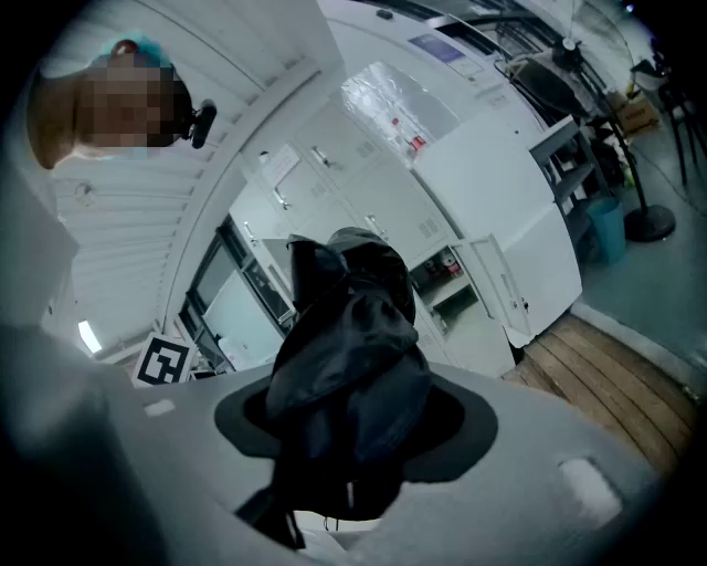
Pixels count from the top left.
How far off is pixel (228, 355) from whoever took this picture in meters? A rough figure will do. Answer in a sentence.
The depth is 1.5 meters.

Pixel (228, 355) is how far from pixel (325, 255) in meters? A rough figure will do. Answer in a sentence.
That's roughly 2.1 meters.

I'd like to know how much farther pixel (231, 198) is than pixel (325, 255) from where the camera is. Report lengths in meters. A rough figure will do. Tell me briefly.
1.5 meters behind.

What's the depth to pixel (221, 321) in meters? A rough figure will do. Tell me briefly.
Close to 2.2 meters.

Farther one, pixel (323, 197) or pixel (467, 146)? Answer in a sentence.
It's pixel (323, 197).

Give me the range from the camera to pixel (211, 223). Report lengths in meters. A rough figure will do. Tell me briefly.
Somewhere near 1.7 meters.

